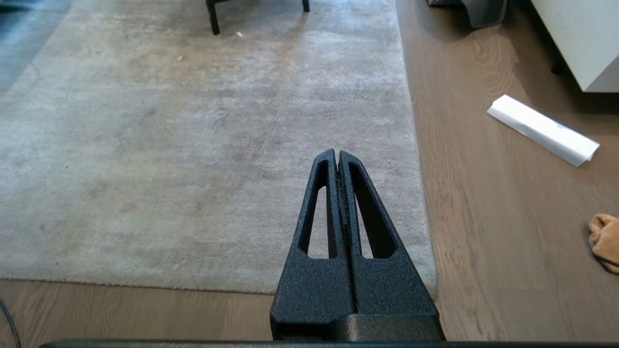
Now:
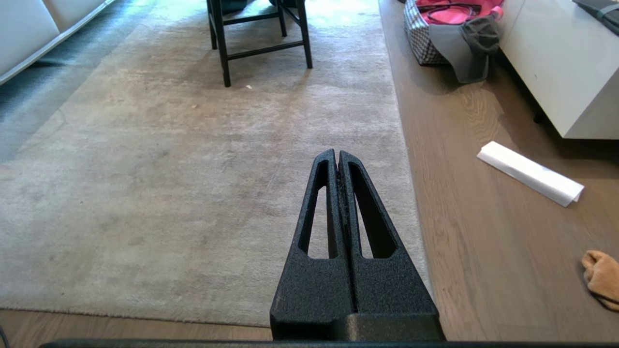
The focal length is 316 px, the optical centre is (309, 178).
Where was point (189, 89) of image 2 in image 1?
[174, 38]
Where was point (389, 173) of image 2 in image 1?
[392, 131]
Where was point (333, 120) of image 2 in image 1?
[332, 72]
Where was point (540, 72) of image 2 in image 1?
[567, 14]
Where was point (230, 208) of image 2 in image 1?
[224, 171]
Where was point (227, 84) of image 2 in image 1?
[215, 31]
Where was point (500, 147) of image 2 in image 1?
[513, 101]
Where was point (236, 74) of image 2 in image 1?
[225, 19]
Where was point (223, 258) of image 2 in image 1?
[219, 224]
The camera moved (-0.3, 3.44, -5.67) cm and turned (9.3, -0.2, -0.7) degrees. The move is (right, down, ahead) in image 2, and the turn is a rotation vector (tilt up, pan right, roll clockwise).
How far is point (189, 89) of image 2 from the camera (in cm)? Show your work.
Match in image 1: (174, 38)
Lens distortion: small
Without the rotation = (174, 38) rotated by (-9.3, 0.2, 0.7) degrees = (184, 94)
Shift in x = 184 − 189 = -5 px, too small to triangulate
Estimated depth ≈ 137.8 cm
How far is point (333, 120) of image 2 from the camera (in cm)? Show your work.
Match in image 1: (332, 72)
Lens distortion: small
Without the rotation = (332, 72) rotated by (-9.3, 0.2, 0.7) degrees = (333, 127)
Shift in y = 127 − 120 = 7 px, too small to triangulate
Estimated depth ≈ 122.4 cm
